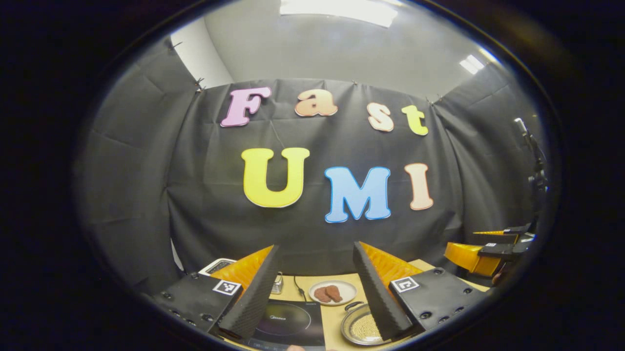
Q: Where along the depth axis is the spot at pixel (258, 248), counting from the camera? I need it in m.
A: 0.677
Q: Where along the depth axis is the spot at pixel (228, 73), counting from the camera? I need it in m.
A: 1.726
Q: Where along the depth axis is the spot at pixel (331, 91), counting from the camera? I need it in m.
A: 0.963
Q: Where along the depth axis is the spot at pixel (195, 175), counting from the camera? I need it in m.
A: 0.701
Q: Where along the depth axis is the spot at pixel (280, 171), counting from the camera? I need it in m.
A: 0.774
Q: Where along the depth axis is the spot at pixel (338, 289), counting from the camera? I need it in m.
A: 0.516
